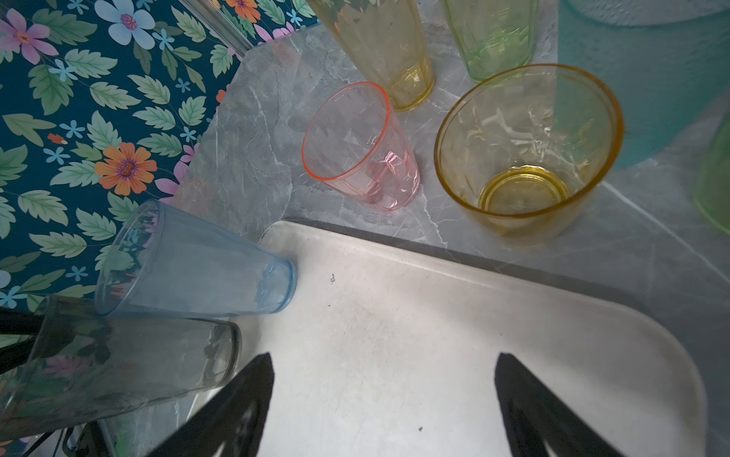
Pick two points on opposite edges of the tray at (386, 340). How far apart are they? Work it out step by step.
Real size ≈ 34.3 cm
Edges: (253, 339), (675, 339)
Apparent size = 675 - 253 = 422 px
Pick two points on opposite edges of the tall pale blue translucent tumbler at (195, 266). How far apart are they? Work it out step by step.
Real size ≈ 7.7 cm
Edges: (195, 317), (196, 217)
Apparent size = sqrt((196 - 195)^2 + (317 - 217)^2) = 100 px
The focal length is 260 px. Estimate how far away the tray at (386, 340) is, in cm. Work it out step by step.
Depth = focal length * real size / apparent size = 260 * 34.3 / 422 = 21.1 cm
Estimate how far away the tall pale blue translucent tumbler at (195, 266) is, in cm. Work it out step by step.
Depth = focal length * real size / apparent size = 260 * 7.7 / 100 = 20.0 cm
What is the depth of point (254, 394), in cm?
8.2
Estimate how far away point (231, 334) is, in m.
0.277
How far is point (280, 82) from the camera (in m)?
0.489
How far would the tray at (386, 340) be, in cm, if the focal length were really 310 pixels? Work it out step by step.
Depth = focal length * real size / apparent size = 310 * 34.3 / 422 = 25.2 cm
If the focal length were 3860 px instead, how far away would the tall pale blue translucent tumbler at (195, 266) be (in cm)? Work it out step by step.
Depth = focal length * real size / apparent size = 3860 * 7.7 / 100 = 297.2 cm
